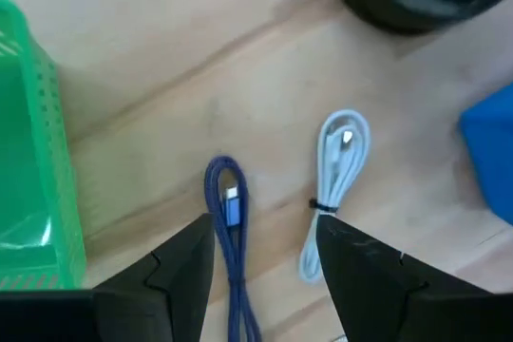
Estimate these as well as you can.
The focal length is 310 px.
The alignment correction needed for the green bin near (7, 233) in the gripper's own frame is 0.152m to the left and 0.042m down.
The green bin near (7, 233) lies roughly 0.171m from the fingertips.
